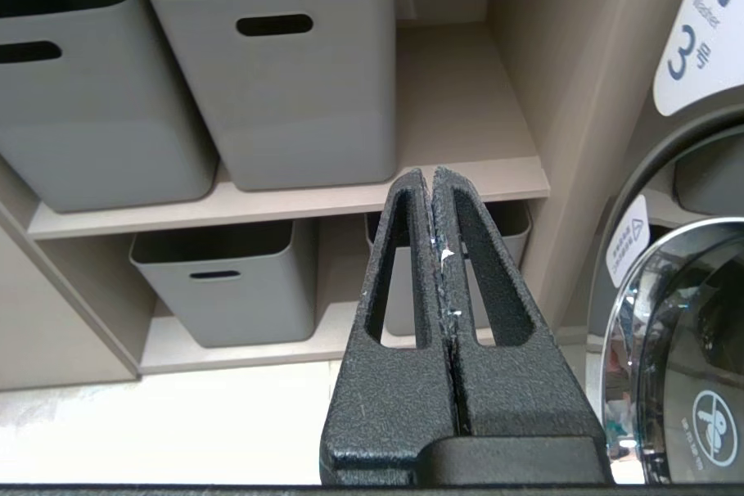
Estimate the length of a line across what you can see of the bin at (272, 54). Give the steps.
Actual size ≈ 23.0 cm
Opposite edges: (180, 61), (394, 47)
Size in the image = sqrt((394 - 180)^2 + (61 - 47)^2) = 214 px
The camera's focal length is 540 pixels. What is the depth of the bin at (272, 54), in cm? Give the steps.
Distance from the camera = focal length * actual size / size in the image = 540 * 23.0 / 214 = 58.0 cm
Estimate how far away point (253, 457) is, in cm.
92.7
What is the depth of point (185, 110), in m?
0.642
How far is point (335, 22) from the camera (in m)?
0.538
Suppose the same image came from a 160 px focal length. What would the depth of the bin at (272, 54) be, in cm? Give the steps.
Distance from the camera = focal length * actual size / size in the image = 160 * 23.0 / 214 = 17.2 cm
